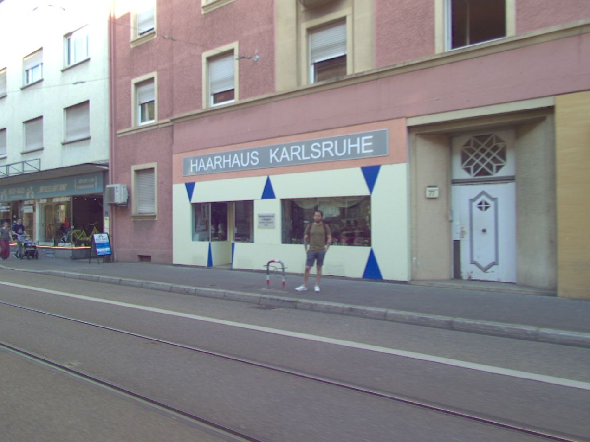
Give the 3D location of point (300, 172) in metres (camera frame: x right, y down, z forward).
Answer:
(0.11, -1.25, 12.51)

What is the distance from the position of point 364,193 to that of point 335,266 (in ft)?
6.29

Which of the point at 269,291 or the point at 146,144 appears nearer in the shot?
the point at 269,291

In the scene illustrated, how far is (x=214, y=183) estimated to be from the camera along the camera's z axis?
46.6ft

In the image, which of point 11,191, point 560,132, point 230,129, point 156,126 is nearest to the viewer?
point 560,132

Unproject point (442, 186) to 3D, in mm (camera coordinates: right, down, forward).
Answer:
(3277, -756, 11107)

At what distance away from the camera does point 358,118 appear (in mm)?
11661

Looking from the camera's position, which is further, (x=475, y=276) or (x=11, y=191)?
(x=11, y=191)

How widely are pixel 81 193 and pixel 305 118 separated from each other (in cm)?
1110

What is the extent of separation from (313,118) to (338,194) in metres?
2.11

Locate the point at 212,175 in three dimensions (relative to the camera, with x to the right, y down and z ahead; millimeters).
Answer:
(-2597, -1386, 14239)

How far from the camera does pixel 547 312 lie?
26.6 ft

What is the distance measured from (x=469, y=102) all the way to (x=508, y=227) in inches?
108

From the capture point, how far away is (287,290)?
33.3ft

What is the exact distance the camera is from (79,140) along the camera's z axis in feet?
61.9

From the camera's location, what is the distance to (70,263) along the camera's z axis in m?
18.5

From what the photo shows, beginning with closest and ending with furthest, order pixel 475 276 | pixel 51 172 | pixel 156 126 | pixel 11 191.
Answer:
pixel 475 276
pixel 156 126
pixel 51 172
pixel 11 191

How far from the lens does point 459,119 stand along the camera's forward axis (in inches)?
414

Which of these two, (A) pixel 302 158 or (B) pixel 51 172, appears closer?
(A) pixel 302 158

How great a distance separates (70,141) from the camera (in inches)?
756

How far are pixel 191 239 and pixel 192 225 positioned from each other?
0.46 m

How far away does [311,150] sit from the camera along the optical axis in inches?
485

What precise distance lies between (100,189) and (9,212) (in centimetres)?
1222
